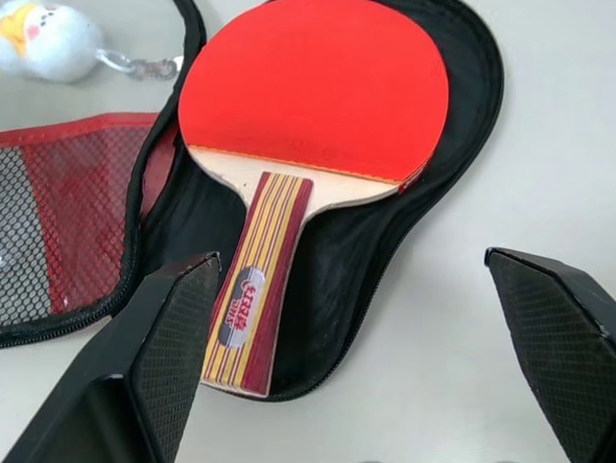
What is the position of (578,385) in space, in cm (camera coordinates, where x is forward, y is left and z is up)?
(6.9, -4.6, -2.6)

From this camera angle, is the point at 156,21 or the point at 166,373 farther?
the point at 156,21

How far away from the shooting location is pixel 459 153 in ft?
0.74

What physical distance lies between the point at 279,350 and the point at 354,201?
0.258ft

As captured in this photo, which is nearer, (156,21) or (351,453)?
(351,453)

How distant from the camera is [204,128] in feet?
0.73

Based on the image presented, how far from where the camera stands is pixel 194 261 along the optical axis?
0.302ft

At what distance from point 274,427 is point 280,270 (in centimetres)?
6.7

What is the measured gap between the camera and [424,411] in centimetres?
17.5

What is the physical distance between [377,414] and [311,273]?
68 millimetres

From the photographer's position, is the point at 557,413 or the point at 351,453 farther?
the point at 351,453

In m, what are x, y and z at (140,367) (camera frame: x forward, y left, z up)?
(0.061, 0.025, -0.020)

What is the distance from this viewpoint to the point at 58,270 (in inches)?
7.90

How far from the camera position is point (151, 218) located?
0.680 ft

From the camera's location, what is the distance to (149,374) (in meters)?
0.06

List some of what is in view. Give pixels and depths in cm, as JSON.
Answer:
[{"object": "table tennis paddle", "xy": [313, 112], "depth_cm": 22.7}]

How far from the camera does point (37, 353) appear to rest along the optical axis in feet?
0.63

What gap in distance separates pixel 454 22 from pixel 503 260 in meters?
0.23
